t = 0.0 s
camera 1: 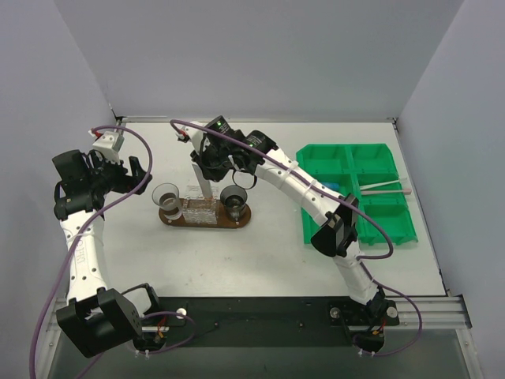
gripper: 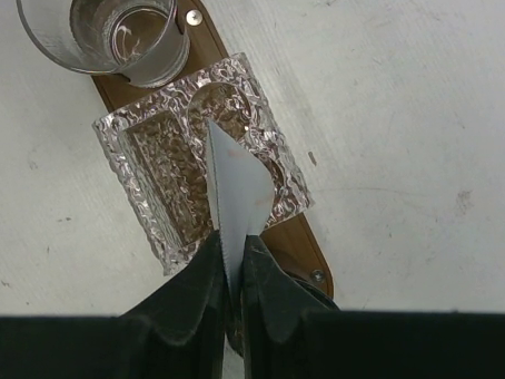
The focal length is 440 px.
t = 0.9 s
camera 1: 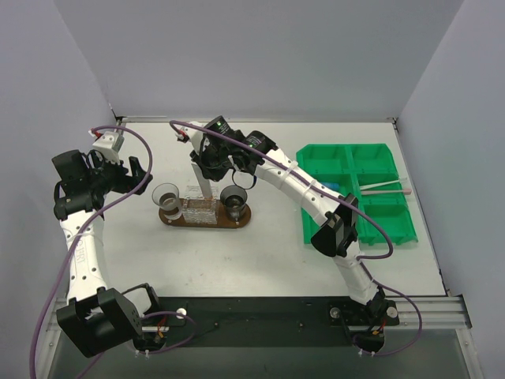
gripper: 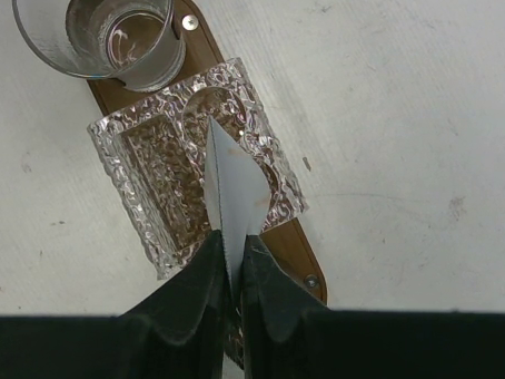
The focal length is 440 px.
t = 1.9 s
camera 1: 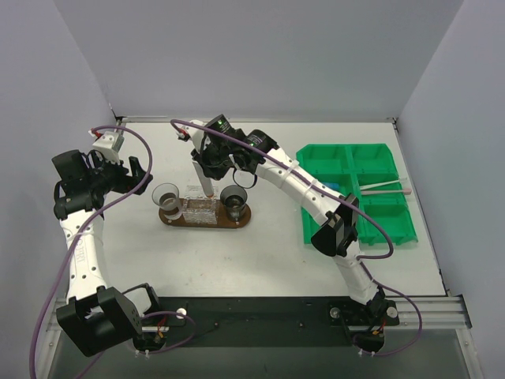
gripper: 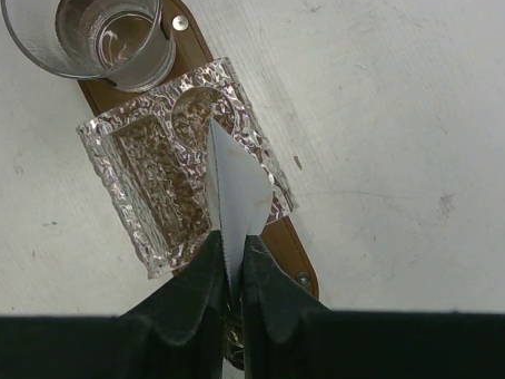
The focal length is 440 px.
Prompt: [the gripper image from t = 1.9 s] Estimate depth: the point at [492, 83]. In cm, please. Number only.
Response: 36.2

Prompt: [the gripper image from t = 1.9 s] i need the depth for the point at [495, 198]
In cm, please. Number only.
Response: 36.9

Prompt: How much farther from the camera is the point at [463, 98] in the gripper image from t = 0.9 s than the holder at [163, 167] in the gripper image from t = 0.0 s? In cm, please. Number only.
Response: 10.0

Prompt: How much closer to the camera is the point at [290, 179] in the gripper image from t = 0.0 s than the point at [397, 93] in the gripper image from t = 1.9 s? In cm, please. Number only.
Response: 10.4

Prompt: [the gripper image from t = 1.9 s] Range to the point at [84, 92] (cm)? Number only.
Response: 33.2

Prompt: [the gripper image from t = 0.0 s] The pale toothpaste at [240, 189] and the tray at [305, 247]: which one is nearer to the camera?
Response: pale toothpaste

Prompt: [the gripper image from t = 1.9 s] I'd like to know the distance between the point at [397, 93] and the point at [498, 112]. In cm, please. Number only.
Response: 8.6

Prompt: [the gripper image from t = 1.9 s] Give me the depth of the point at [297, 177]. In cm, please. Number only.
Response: 36.4

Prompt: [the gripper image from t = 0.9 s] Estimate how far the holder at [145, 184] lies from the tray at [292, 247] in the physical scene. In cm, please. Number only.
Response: 13.6

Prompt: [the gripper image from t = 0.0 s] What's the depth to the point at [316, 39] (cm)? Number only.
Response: 35.2

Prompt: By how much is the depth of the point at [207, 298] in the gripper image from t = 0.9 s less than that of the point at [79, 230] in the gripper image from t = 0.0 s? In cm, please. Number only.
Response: 27.5

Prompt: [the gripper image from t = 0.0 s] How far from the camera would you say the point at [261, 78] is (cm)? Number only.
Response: 35.5

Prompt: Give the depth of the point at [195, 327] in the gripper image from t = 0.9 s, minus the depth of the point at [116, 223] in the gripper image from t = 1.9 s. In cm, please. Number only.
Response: -29.4

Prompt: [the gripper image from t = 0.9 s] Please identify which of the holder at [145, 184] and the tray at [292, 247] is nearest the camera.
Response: holder

